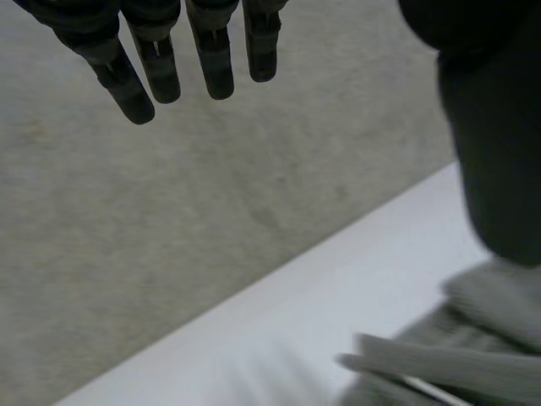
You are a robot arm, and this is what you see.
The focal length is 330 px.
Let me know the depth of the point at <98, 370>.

approximately 54.8 centimetres

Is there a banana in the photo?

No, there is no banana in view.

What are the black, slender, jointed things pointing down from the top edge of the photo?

Robot hand fingers

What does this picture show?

A black robotic hand hovers above a smooth white surface with crumpled grey fabric at the lower right, and a plain grey-brown expanse lies beyond the white edge.

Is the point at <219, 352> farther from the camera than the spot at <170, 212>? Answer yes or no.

no

